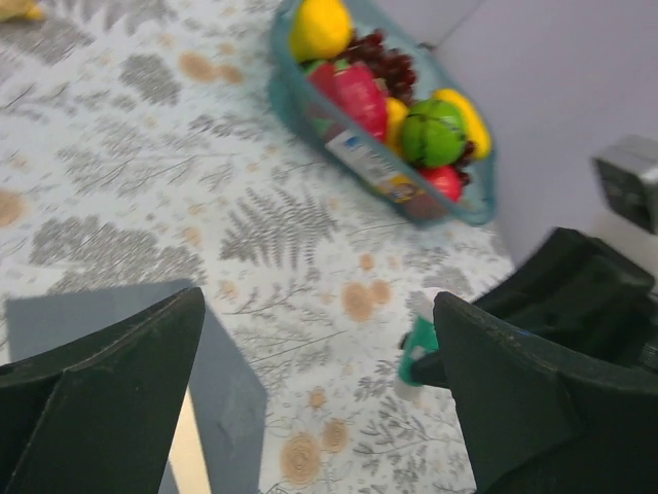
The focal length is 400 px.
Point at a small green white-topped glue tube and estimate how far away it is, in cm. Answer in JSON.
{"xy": [422, 342], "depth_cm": 23.1}
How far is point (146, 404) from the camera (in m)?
0.102
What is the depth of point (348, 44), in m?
0.537
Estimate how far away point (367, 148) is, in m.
0.454
